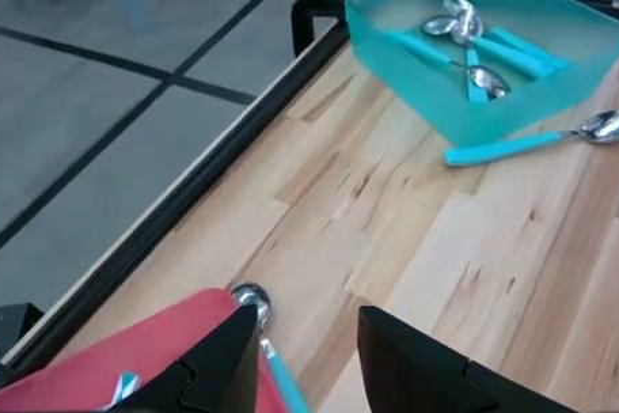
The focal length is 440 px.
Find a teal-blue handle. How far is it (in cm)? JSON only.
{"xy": [460, 156], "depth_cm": 43.3}
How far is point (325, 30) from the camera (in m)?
0.593
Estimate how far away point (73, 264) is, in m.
1.585
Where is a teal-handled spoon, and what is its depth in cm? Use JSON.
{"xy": [611, 127], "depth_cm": 42.0}
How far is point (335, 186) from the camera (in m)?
0.457
